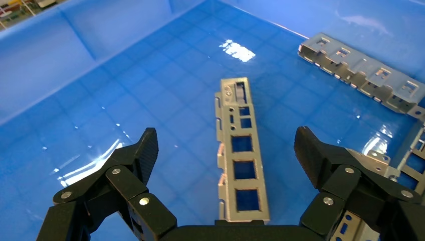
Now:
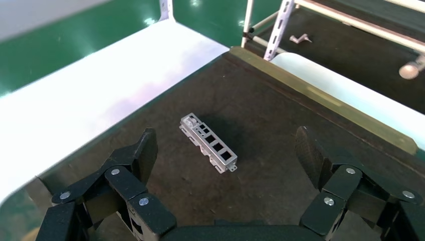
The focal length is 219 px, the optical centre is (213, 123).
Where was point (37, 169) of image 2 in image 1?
out of view
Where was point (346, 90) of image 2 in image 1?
out of view
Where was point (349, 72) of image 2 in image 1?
out of view
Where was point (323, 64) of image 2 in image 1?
out of view
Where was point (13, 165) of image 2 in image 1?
out of view
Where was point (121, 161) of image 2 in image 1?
on the gripper
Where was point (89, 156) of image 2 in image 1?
out of view
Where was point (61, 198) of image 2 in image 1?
on the gripper
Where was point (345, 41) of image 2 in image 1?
out of view
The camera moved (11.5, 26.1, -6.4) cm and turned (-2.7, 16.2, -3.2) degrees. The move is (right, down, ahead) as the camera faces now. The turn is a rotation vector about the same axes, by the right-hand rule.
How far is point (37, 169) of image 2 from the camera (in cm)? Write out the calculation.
In image 1: out of view, so can't triangulate
Depth by eye ≈ 40.7 cm
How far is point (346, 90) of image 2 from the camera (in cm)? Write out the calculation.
In image 1: out of view, so can't triangulate
Depth by eye ≈ 55.5 cm
